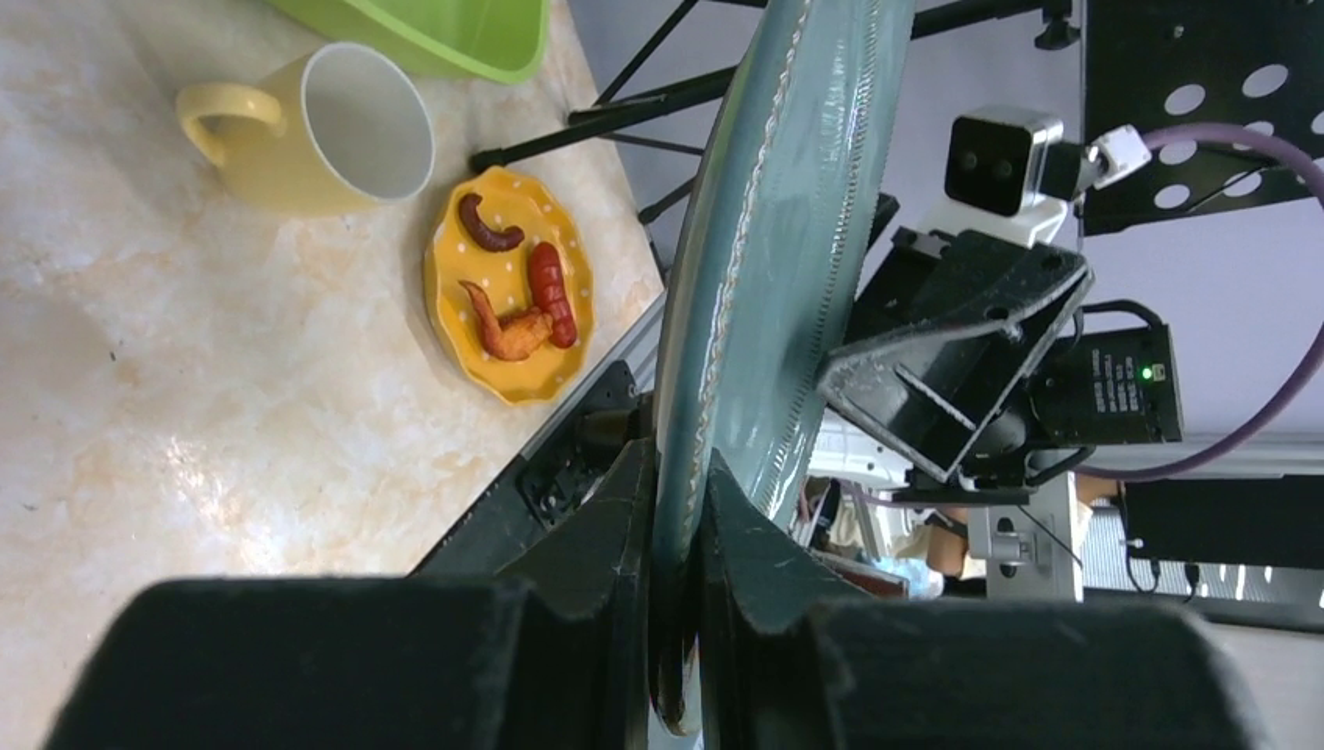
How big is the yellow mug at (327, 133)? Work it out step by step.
True size ≈ 11.4 cm
Opposite edges: (216, 166), (423, 105)
Size in pixels = √((423 - 216)² + (166 - 105)²) = 216 px
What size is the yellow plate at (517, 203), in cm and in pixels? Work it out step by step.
True size ≈ 19.0 cm
Opposite edges: (473, 181), (545, 398)
Size in pixels = √((545 - 473)² + (398 - 181)²) = 229 px
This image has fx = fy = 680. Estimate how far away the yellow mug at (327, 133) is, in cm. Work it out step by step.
Distance = focal length × true size / size in pixels = 680 × 11.4 / 216 = 35.9 cm
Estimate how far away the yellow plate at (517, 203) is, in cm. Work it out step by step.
Distance = focal length × true size / size in pixels = 680 × 19.0 / 229 = 56.4 cm
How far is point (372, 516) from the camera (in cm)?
45.4
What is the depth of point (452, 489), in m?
0.514
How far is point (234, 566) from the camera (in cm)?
37.5
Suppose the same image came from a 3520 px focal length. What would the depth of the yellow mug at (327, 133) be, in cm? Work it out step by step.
Distance = focal length × true size / size in pixels = 3520 × 11.4 / 216 = 185.8 cm
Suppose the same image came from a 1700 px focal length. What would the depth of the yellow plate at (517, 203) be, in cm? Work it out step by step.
Distance = focal length × true size / size in pixels = 1700 × 19.0 / 229 = 141.0 cm
